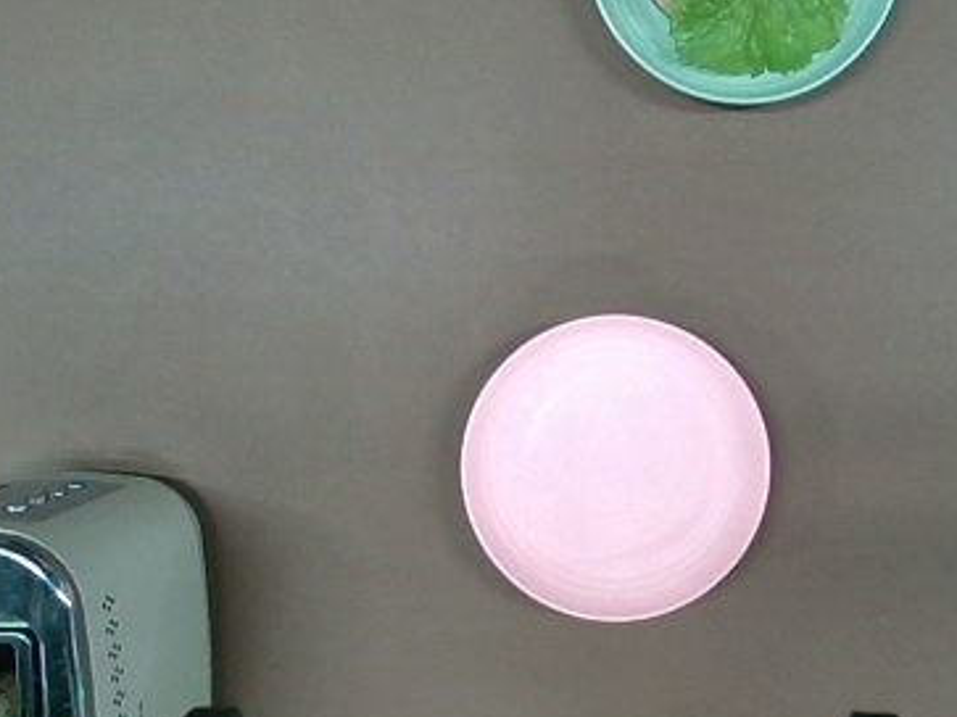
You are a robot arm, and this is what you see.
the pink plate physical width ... 19.8 centimetres
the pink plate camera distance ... 67.5 centimetres
